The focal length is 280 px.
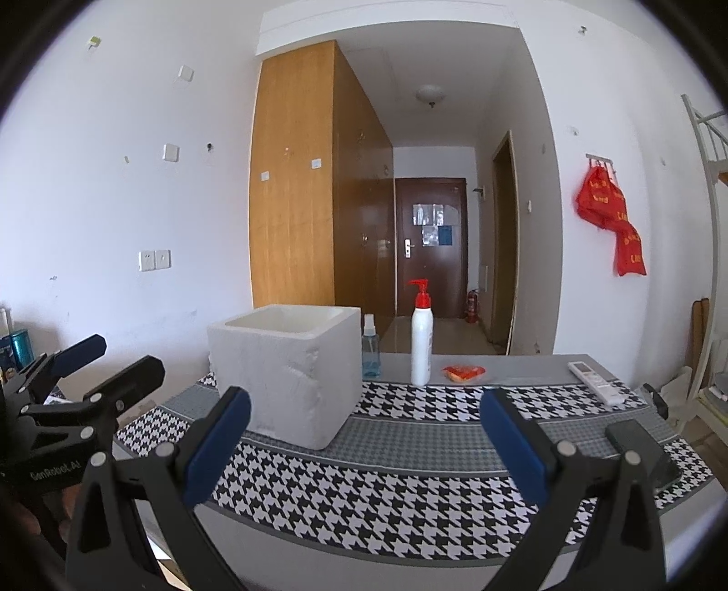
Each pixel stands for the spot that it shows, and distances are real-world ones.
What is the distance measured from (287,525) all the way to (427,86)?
2.888 meters

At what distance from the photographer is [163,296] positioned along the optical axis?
3.417 ft

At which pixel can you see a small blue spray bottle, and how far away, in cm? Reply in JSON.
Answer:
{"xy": [370, 348], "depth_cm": 54.9}

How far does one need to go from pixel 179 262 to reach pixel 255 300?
677 mm

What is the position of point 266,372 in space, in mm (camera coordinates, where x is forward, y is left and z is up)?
(323, 120, -78)

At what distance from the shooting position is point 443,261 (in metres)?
3.810

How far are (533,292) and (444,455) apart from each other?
166.4 centimetres

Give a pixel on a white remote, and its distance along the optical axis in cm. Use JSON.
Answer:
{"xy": [596, 382], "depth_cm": 38.8}

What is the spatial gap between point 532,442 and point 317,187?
1.646m

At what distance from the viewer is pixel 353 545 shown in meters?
0.188

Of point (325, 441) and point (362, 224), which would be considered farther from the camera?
point (362, 224)

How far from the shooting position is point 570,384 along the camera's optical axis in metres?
0.440

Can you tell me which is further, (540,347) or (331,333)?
(540,347)

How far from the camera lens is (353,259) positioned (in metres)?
1.958

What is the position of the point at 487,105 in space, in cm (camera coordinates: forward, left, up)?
(207.2, -124.9, 208.8)

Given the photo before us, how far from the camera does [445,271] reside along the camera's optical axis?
382.6 cm

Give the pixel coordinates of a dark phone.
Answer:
(642,449)

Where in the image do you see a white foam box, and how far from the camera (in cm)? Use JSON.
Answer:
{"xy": [291, 377], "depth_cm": 31.3}

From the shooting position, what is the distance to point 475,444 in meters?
0.327

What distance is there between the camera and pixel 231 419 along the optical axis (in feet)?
0.289
